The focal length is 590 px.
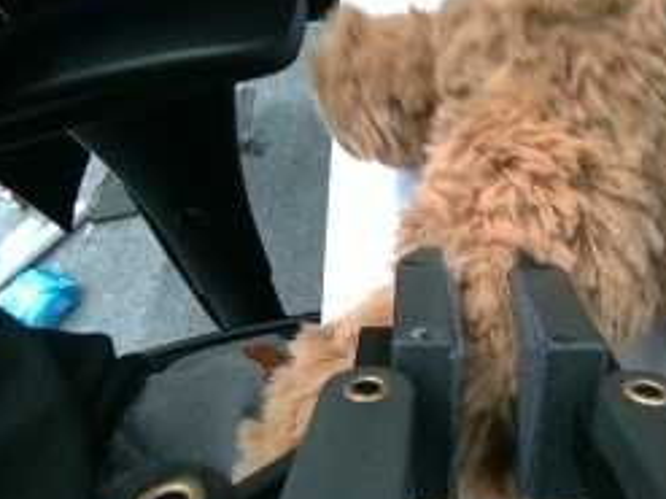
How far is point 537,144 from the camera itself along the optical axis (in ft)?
0.341

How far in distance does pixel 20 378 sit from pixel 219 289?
9.41 inches

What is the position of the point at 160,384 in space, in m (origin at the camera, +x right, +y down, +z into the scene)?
(-0.091, 0.072, 0.329)

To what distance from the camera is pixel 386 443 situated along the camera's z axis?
6.0 cm

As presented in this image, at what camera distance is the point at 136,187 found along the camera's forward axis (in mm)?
400

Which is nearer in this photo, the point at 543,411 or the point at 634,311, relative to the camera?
the point at 543,411

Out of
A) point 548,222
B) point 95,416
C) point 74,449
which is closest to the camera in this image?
point 548,222

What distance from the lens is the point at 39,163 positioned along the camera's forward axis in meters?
1.121

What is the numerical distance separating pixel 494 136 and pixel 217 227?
0.344 metres

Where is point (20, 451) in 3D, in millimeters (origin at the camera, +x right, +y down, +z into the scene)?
(-111, 73, 226)

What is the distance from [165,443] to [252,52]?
19.3 cm

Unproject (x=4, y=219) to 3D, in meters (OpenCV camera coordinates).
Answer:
(-0.765, -0.070, 1.497)

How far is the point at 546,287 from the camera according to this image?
0.084 metres

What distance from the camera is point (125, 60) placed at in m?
0.296

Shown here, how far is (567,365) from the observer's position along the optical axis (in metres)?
0.070

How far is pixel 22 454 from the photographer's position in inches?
8.88

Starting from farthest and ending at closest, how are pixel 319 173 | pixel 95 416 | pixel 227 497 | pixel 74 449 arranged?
pixel 319 173 → pixel 95 416 → pixel 74 449 → pixel 227 497

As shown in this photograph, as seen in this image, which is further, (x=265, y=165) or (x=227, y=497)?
(x=265, y=165)

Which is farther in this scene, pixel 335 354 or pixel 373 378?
pixel 335 354

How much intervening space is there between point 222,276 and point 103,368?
0.163m

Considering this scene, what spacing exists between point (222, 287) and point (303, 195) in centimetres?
79.0

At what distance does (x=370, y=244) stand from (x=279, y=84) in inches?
53.40

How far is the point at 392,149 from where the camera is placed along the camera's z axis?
20.2 cm
